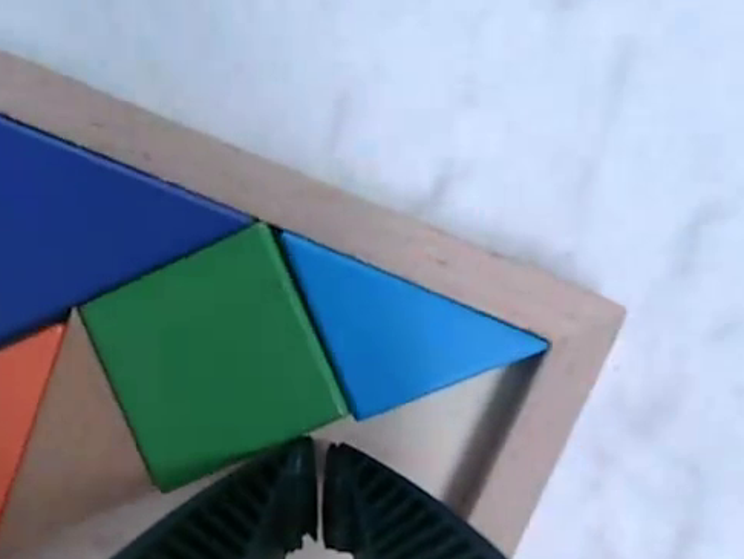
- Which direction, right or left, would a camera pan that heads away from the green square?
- Right.
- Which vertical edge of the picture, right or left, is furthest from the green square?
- Right.
